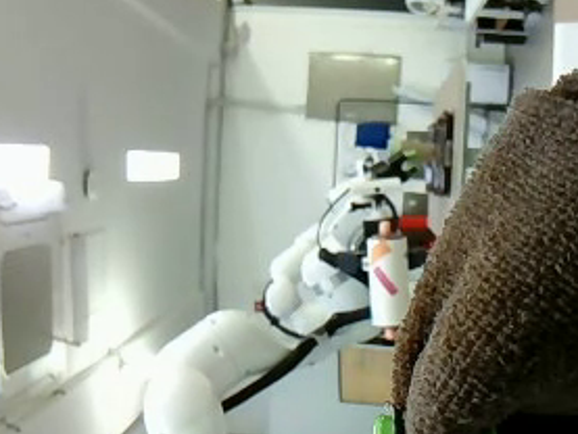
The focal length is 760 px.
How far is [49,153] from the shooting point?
10.494 ft

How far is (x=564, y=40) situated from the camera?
2.196 ft

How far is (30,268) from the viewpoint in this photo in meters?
3.075

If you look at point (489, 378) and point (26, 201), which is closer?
point (489, 378)

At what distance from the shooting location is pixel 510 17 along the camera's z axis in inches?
193.64

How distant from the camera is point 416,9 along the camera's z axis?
16.857 ft

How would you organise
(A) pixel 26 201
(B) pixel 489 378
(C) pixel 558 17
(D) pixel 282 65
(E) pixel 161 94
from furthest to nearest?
(D) pixel 282 65, (E) pixel 161 94, (A) pixel 26 201, (C) pixel 558 17, (B) pixel 489 378

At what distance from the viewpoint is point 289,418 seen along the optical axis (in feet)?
18.041

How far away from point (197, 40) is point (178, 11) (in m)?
0.415

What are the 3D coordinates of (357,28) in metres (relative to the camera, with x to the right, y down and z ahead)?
(0.468, -1.342, 5.309)

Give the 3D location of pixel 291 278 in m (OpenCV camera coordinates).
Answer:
(0.002, 0.094, 1.169)

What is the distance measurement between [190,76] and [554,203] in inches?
200.93

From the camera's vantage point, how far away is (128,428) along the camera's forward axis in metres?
4.119

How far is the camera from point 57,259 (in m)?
3.326

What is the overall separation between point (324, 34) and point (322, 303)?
442.7 centimetres

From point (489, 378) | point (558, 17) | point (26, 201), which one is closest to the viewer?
point (489, 378)

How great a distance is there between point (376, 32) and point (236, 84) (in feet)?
3.483

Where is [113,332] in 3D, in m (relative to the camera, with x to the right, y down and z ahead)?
(-0.942, 0.606, 3.974)

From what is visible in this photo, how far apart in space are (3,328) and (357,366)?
1.453 m

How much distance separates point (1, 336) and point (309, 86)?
3.181 m

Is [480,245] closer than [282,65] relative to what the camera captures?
Yes

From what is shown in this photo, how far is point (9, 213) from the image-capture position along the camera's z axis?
9.476 ft
